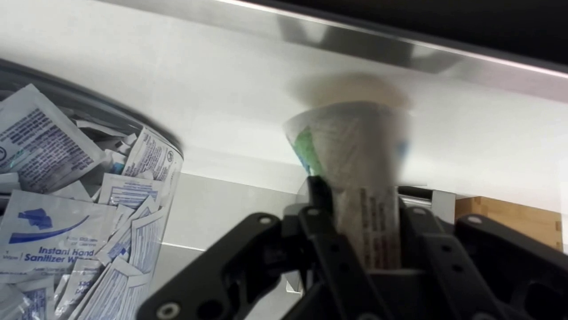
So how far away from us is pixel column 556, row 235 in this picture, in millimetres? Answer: 306
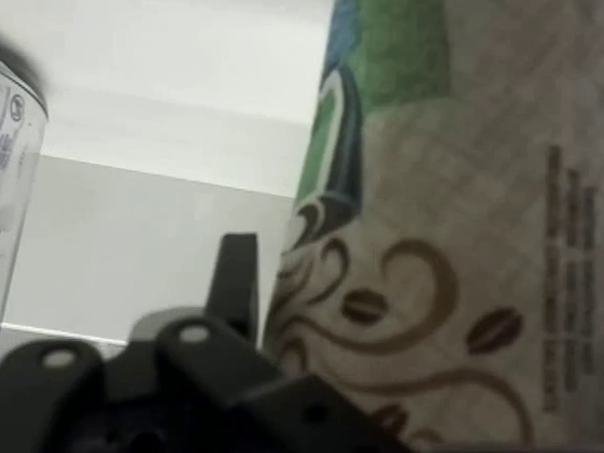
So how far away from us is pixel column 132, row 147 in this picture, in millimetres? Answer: 401
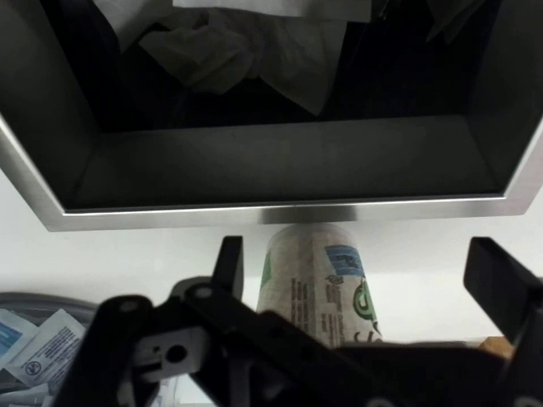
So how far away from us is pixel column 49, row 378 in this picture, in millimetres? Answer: 291
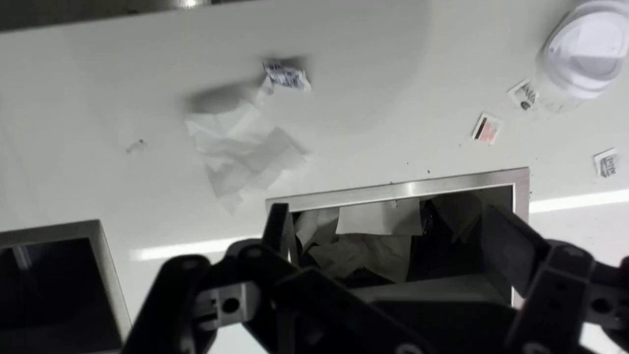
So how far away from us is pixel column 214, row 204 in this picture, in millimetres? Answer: 405
